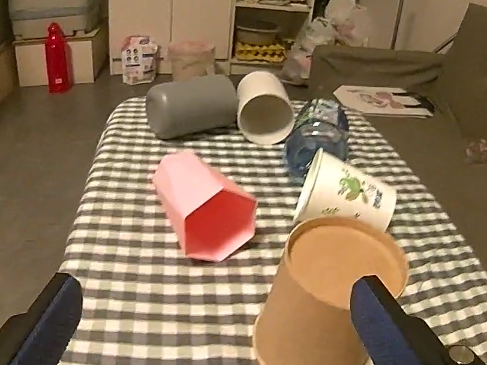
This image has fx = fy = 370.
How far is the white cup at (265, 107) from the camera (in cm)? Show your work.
True span ≈ 7.0 cm
Endpoints: (237, 107), (291, 107)
Span in the image = 291 - 237 = 54 px
Distance = focal length × true span / span in the image = 370 × 7.0 / 54 = 48.0 cm
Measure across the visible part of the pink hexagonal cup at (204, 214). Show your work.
True span ≈ 10.0 cm
Endpoints: (153, 177), (244, 243)
Span in the image = √((244 - 153)² + (243 - 177)²) = 112 px
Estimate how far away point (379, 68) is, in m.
1.231
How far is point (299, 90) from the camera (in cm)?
201.9
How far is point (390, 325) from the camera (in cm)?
8.0
